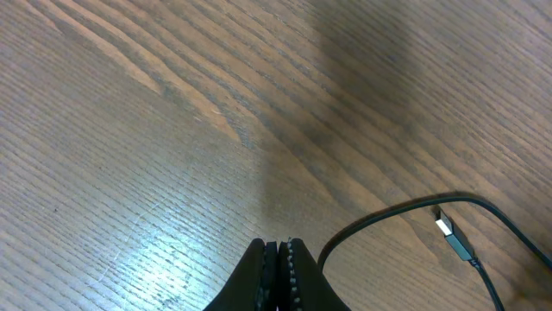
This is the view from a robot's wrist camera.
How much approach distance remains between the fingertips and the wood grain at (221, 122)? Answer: Roughly 10.5 cm.
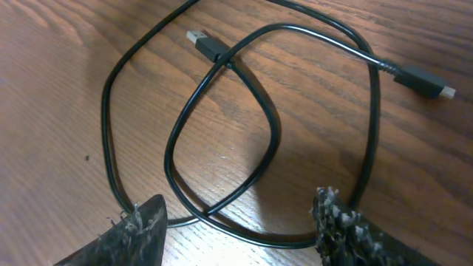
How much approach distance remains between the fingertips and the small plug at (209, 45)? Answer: Roughly 10.3 cm.
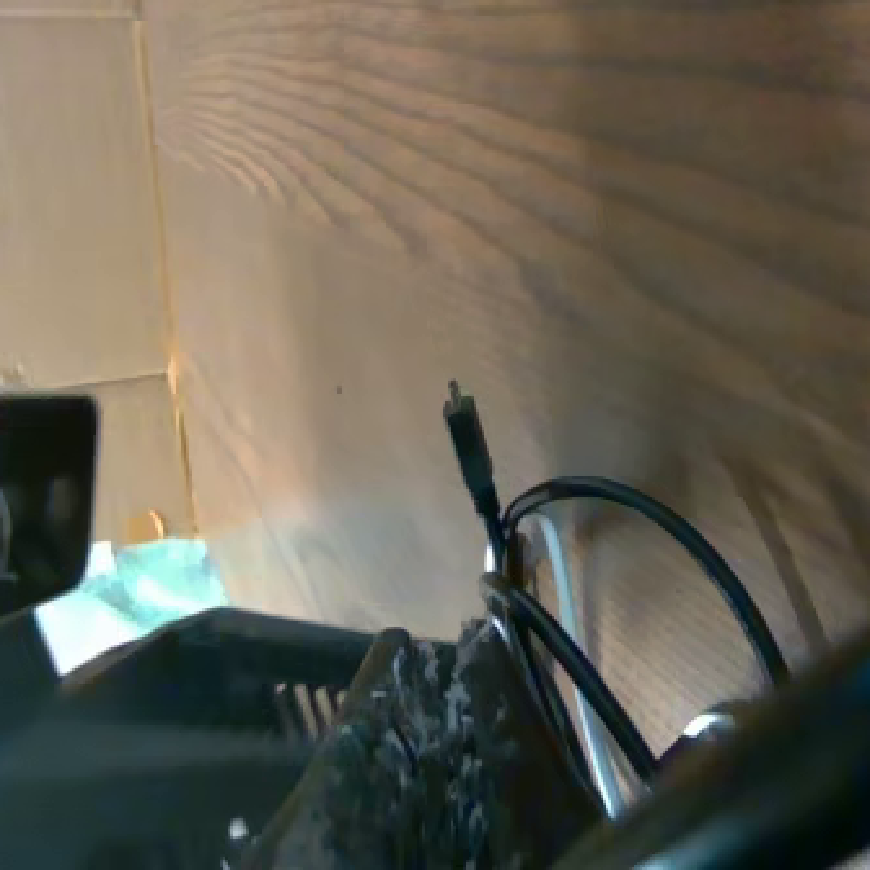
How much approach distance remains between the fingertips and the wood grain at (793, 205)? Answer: Roughly 7.4 cm.
